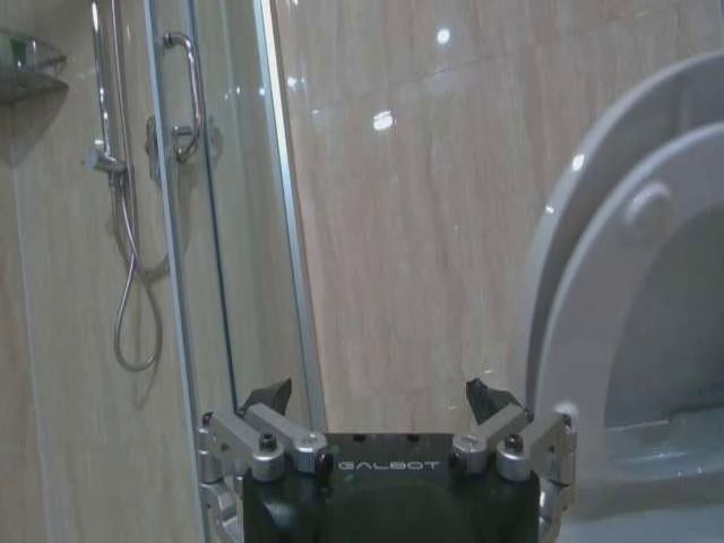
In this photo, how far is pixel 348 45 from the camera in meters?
0.983

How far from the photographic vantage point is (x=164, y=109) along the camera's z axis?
21.94 inches

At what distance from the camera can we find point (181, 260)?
531 millimetres

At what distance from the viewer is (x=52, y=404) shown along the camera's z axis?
1.099 m

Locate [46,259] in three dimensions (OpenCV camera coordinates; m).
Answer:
(-0.961, -0.036, 1.126)

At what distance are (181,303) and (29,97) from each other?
44.15 inches

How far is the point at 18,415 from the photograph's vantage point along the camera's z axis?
1.083 m

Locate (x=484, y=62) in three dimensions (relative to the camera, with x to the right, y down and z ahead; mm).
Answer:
(314, -407, 933)

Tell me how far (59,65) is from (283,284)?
0.914 m

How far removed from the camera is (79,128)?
1121 mm

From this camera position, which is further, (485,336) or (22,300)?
(22,300)

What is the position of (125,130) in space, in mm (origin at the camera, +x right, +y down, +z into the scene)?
(-690, -317, 1073)

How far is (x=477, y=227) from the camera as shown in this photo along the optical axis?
0.910 metres

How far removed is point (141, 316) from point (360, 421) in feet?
2.178

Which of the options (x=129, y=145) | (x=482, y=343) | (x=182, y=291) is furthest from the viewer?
(x=129, y=145)

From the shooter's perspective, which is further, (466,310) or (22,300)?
(22,300)

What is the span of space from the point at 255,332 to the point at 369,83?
0.579m

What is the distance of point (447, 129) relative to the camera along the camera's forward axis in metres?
0.935

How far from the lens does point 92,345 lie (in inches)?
42.52

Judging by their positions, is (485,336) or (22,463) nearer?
(485,336)

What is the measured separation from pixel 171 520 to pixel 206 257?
0.734 metres

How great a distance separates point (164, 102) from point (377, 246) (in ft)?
1.723

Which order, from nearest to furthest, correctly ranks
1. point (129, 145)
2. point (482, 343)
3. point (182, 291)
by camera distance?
point (182, 291) < point (482, 343) < point (129, 145)
